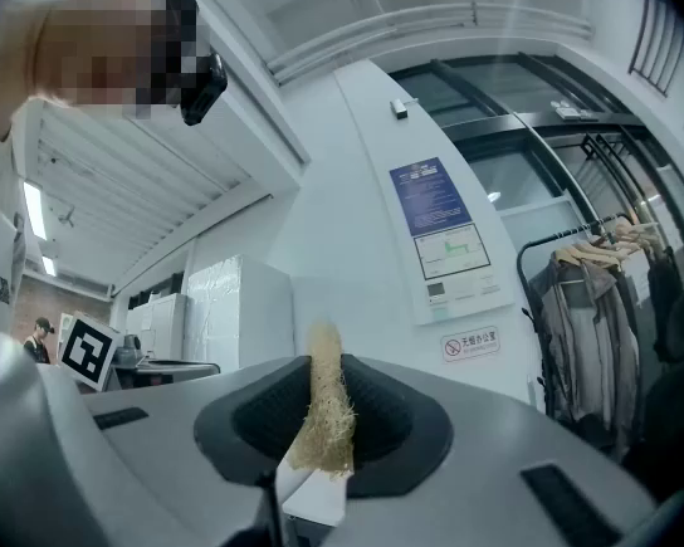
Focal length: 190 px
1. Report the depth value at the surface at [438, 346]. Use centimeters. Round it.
Around 74 centimeters
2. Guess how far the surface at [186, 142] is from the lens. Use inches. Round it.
Around 36 inches
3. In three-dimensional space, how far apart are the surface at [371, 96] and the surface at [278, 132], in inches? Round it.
Around 41 inches
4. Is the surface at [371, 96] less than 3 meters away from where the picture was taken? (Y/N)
Y
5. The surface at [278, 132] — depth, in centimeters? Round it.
Around 109 centimeters
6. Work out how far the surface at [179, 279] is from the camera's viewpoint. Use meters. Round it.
Around 1.87 meters
